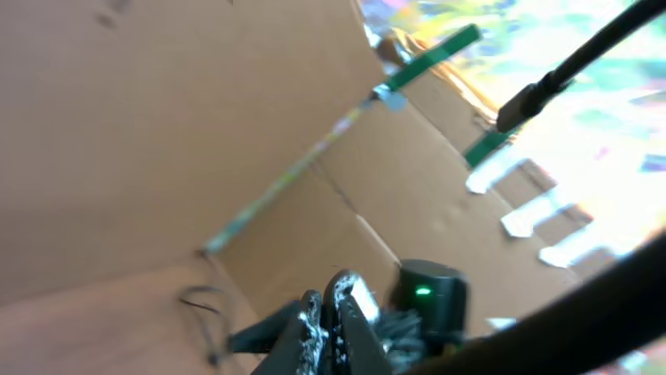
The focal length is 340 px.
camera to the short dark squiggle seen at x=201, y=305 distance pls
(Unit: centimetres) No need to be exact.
89 centimetres
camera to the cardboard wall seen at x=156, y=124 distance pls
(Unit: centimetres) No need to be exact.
49 centimetres
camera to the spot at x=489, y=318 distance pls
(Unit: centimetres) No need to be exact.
86 centimetres
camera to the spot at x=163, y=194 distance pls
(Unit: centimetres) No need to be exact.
64 centimetres
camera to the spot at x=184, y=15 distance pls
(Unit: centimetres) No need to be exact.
38 centimetres
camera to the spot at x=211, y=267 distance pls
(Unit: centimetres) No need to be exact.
103 centimetres
